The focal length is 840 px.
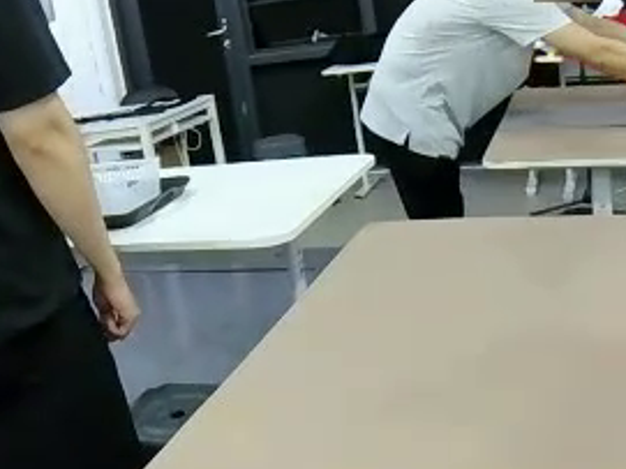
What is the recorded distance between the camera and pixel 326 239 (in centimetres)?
425.2

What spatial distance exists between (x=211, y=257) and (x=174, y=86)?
15.247 ft

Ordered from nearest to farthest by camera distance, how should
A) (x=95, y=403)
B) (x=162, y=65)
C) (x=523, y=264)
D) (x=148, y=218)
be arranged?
1. (x=523, y=264)
2. (x=95, y=403)
3. (x=148, y=218)
4. (x=162, y=65)

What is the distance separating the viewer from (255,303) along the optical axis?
3.616 m

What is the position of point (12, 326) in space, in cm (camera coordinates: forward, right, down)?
(110.8, -41.7, 12.6)

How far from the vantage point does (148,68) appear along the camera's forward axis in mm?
5837

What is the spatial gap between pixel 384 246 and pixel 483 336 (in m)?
0.344

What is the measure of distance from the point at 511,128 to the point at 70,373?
5.212ft

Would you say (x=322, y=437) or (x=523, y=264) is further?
(x=523, y=264)

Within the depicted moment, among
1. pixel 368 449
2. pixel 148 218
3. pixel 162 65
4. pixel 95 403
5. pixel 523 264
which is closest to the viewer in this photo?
pixel 368 449

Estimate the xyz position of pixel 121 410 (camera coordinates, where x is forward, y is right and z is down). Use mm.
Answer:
(1265, -299, 274)

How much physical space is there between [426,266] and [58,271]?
514 mm

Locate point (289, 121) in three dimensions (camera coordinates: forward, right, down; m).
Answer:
(5.429, -0.144, -0.739)

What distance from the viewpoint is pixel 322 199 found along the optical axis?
1.491 m

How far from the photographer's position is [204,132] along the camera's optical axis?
4.997 m

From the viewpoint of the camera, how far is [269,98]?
5.440 meters

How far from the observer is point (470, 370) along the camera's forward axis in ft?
2.546

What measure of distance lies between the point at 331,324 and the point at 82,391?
468 mm

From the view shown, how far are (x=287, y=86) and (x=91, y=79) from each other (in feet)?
5.184

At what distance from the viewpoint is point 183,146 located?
456.2 cm

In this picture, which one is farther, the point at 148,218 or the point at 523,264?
the point at 148,218

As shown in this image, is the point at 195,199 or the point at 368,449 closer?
the point at 368,449

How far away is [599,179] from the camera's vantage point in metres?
1.977
